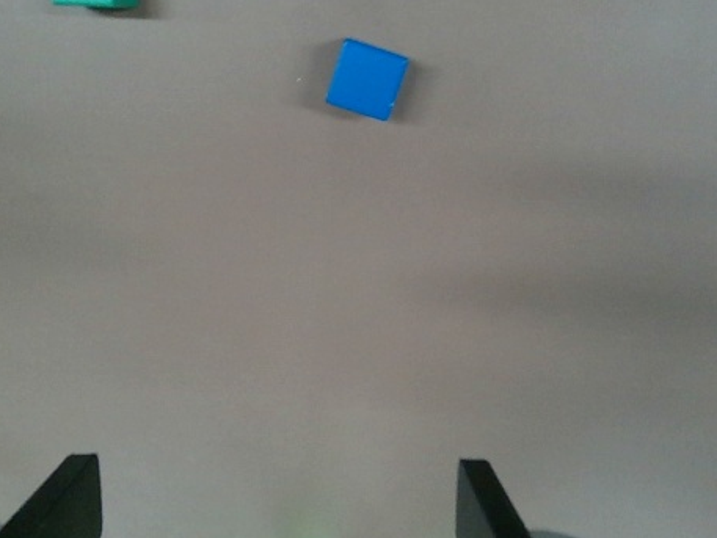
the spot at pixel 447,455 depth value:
63.7 centimetres
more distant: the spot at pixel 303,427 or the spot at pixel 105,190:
the spot at pixel 303,427
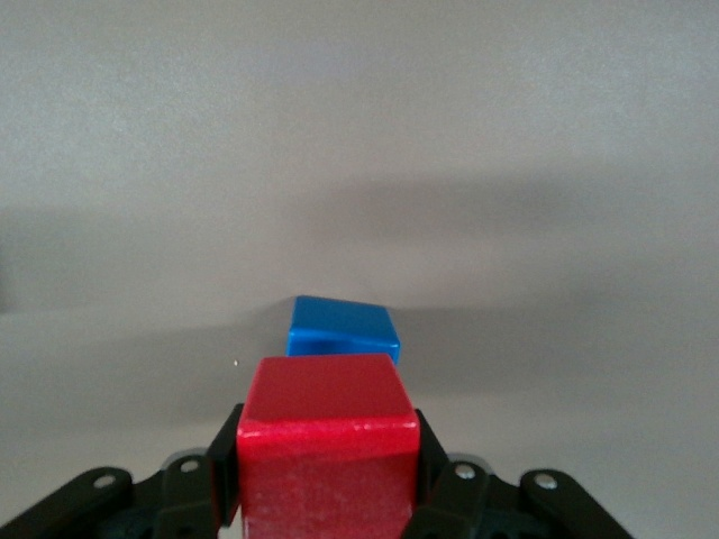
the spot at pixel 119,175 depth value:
20.8 centimetres
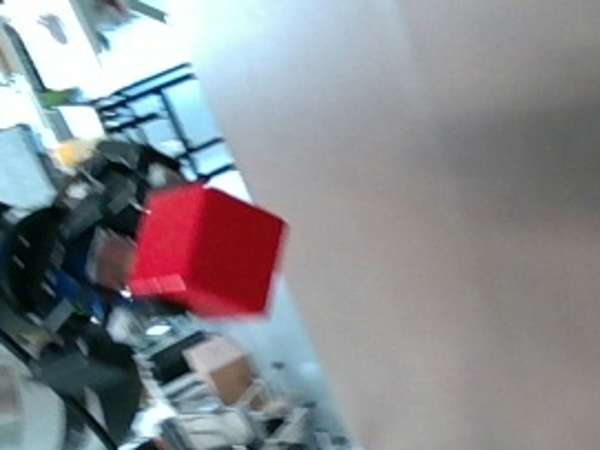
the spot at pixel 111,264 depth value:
47.6 centimetres
